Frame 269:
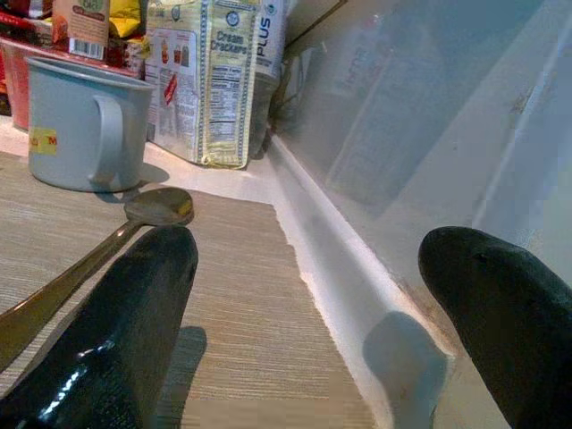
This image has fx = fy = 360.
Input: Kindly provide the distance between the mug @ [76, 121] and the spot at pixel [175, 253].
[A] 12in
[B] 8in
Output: [B] 8in
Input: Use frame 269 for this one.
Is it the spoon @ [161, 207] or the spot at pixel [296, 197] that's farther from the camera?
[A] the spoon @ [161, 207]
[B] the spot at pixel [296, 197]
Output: [B] the spot at pixel [296, 197]
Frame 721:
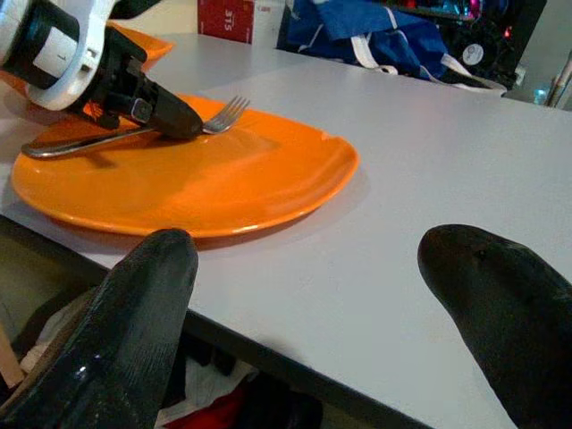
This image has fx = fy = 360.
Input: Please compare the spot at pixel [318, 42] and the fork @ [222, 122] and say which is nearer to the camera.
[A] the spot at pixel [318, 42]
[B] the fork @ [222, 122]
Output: [B] the fork @ [222, 122]
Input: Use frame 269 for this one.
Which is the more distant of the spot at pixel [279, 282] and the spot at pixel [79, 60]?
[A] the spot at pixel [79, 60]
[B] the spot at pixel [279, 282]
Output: [A] the spot at pixel [79, 60]
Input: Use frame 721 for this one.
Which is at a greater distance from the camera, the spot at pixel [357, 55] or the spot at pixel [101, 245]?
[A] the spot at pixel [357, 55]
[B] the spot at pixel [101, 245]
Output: [A] the spot at pixel [357, 55]
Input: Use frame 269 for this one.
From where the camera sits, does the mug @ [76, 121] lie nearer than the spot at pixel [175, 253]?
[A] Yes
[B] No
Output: [B] No
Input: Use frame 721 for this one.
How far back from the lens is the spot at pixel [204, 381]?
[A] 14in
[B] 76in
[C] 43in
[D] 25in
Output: [D] 25in
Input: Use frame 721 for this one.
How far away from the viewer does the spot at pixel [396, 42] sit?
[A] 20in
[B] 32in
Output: [B] 32in
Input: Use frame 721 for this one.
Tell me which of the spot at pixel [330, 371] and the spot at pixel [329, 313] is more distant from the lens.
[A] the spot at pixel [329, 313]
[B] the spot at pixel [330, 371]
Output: [A] the spot at pixel [329, 313]
